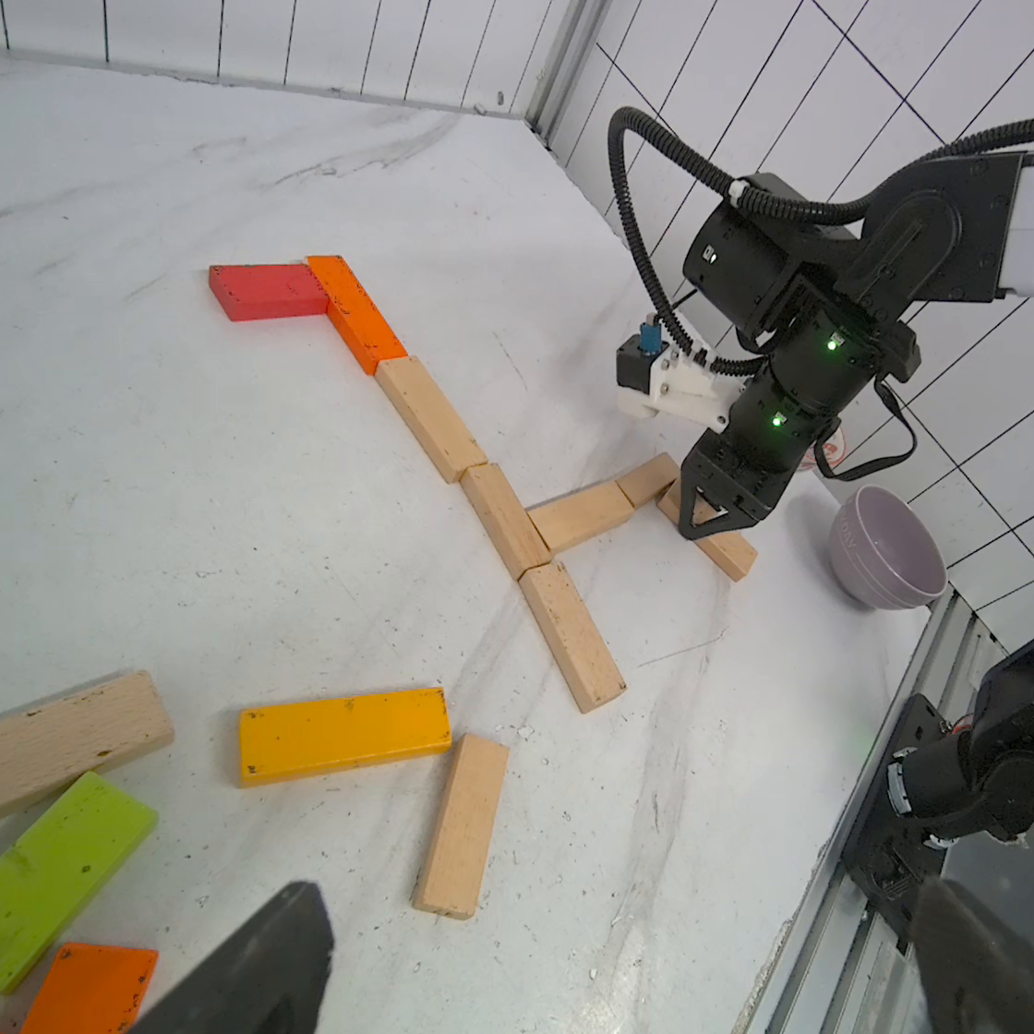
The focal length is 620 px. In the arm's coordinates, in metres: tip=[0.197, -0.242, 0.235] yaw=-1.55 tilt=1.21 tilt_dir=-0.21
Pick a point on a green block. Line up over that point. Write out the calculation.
Green block: pixel (39, 883)
Spot straight below the gripper: (318, 1019)
Error right in the picture ≈ -0.102 m
Error up in the picture ≈ 0.032 m
Picture right, in the arm's axes = (cos(yaw), sin(yaw)) = (cos(-1.55), sin(-1.55)) = (0.021, -1.000)
Picture up, in the arm's axes = (-sin(yaw), cos(yaw)) = (1.000, 0.021)
Move = error right * picture right + error up * picture up = -0.102 * (0.021, -1.000) + 0.032 * (1.000, 0.021) = (0.030, 0.103) m
Target = tip + move = (0.197, -0.242) + (0.030, 0.103) = (0.227, -0.139) m
Length of the move = sqrt(0.030^2 + 0.103^2) = 0.107 m
Lined up before moving (within 0.02 m)? 0.107 >= 0.02, so no
